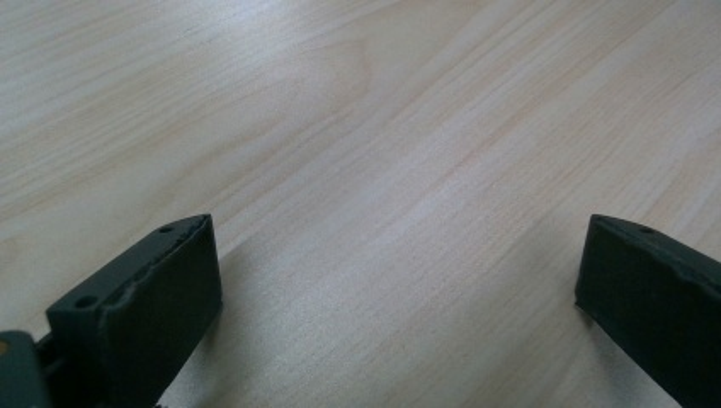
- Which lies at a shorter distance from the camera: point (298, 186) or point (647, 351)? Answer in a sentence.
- Of point (298, 186) and point (647, 351), nearest the camera position is point (647, 351).
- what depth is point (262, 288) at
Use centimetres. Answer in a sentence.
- The camera's distance to point (262, 288) comes out to 10.2 cm.
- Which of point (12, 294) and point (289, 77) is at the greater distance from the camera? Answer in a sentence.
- From the camera's viewpoint, the farther of point (12, 294) and point (289, 77) is point (289, 77).
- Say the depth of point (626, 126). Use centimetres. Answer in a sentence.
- The depth of point (626, 126) is 12.7 cm.
